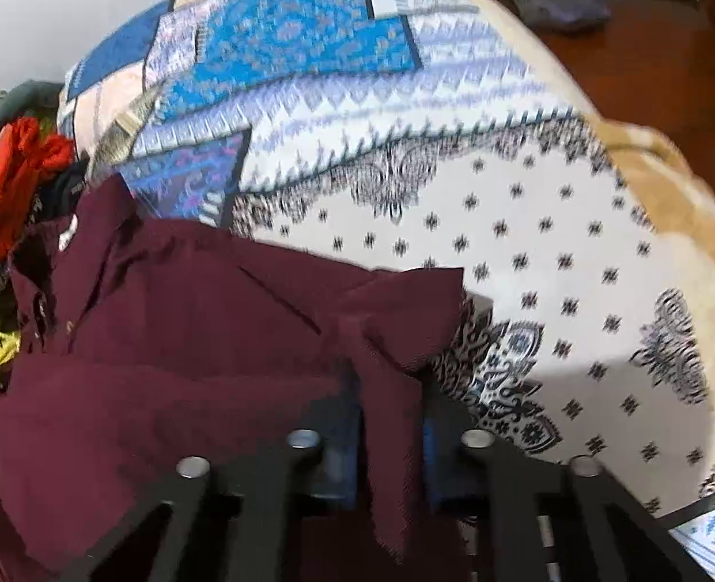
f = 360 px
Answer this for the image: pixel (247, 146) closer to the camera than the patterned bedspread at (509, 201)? No
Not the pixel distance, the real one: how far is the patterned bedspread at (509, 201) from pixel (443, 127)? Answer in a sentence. The real-world distance between the patterned bedspread at (509, 201) and pixel (443, 127) is approximately 70 millimeters.
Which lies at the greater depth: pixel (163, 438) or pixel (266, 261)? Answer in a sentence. Of pixel (163, 438) and pixel (266, 261), the one sitting further away is pixel (266, 261).
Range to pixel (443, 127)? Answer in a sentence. Relative to the camera, pixel (443, 127) sits at a depth of 188 millimeters.
